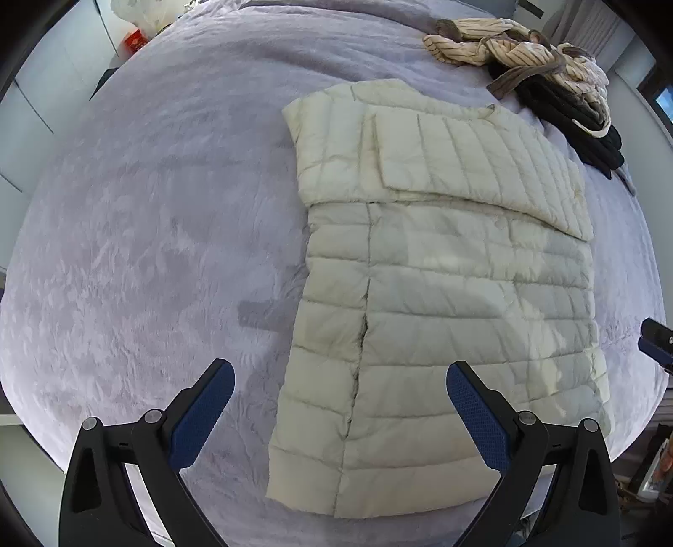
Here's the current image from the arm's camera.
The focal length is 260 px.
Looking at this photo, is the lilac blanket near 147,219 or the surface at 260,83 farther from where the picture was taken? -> The surface at 260,83
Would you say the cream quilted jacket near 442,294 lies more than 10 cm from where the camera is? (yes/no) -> Yes
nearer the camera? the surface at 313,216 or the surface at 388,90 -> The surface at 313,216
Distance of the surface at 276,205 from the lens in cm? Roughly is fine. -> Approximately 27 cm
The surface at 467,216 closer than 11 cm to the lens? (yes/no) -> No
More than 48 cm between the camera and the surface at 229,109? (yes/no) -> No
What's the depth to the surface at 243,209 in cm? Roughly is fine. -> Approximately 26 cm
